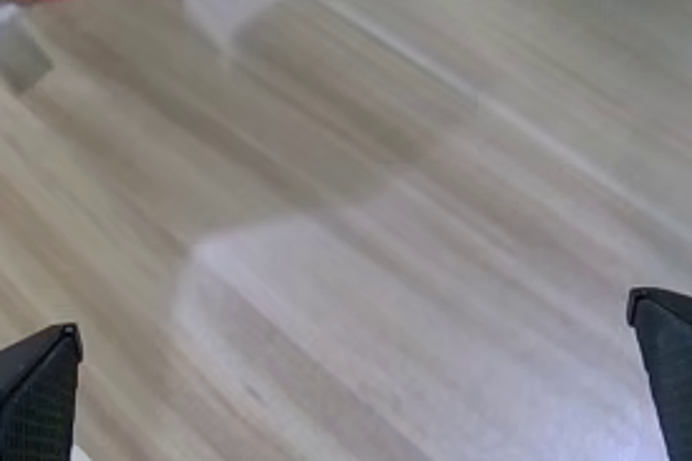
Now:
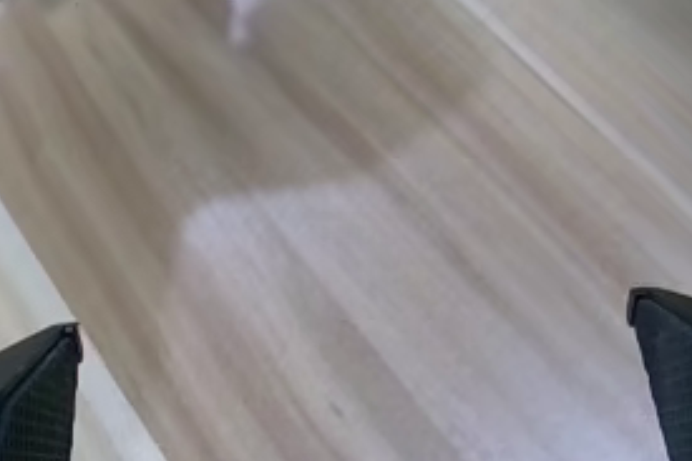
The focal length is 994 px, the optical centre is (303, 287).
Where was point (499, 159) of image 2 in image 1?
[390, 148]
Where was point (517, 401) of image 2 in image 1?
[445, 372]
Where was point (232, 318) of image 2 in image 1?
[165, 345]
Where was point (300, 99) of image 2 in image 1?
[194, 125]
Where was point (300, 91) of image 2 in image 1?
[193, 118]
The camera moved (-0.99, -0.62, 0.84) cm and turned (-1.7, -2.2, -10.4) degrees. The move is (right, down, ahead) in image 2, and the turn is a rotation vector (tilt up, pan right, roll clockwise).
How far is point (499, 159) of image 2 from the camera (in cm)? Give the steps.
Match in image 1: (390, 148)
Lens distortion: small
Without the rotation = (390, 148) rotated by (1.7, 2.2, 10.4) degrees = (455, 139)
Parallax in x = 455 - 499 = -44 px
Pixels from centre = 455 - 303 = 152 px
Depth = (focal length · move right - pixels from centre · move ahead) / parallax = (994 · (-0.99) - 152 · 0.84) / (-44) = (-984.06 - 127.68) / (-44) = -1111.74 / (-44) = 25.3 cm
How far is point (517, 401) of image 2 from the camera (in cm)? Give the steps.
Match in image 1: (445, 372)
Lens distortion: small
Without the rotation = (445, 372) rotated by (1.7, 2.2, 10.4) degrees = (468, 371)
Parallax in x = 468 - 517 = -49 px
Pixels from centre = 468 - 303 = 165 px
Depth = (focal length · move right - pixels from centre · move ahead) / parallax = (994 · (-0.99) - 165 · 0.84) / (-49) = (-984.06 - 138.6) / (-49) = -1122.66 / (-49) = 22.9 cm
